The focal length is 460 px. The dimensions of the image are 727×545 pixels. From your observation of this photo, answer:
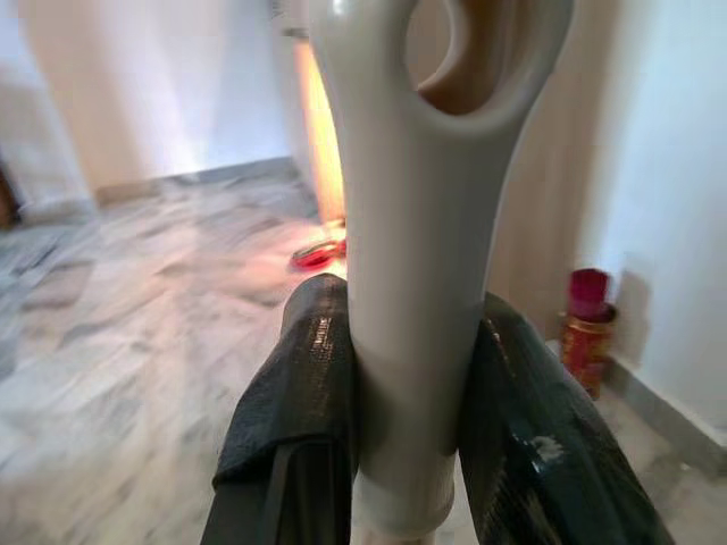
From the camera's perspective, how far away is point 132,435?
1.048 meters

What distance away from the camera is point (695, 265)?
0.837 meters

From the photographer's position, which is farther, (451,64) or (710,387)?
(710,387)

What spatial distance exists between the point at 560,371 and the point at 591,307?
96.4 centimetres

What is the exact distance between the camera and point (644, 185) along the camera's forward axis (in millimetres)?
897

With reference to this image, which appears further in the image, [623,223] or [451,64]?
[623,223]

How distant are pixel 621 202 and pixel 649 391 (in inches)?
15.97

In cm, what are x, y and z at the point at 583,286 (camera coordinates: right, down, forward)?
(43.9, 4.1, 93.3)

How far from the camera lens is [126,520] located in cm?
87.4

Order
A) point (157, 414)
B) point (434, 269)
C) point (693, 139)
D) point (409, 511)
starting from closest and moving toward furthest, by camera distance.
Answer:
point (434, 269) < point (409, 511) < point (693, 139) < point (157, 414)

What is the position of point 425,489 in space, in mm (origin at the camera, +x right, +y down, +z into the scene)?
(11, 41, 85)

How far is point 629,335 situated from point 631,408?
167 mm

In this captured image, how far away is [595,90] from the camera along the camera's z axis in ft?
3.039

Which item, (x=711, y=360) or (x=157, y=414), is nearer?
(x=711, y=360)

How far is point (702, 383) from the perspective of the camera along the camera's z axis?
2.847 feet

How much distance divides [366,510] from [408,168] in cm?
6.9

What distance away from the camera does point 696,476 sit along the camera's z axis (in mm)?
879

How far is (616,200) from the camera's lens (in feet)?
3.162

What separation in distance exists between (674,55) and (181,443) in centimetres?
125.3

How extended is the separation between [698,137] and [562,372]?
0.959 metres

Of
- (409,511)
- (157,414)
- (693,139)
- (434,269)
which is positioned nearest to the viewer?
(434,269)

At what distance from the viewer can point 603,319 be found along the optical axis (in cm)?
93.3

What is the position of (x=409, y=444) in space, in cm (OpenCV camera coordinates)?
(0.7, 3.0, 7.6)
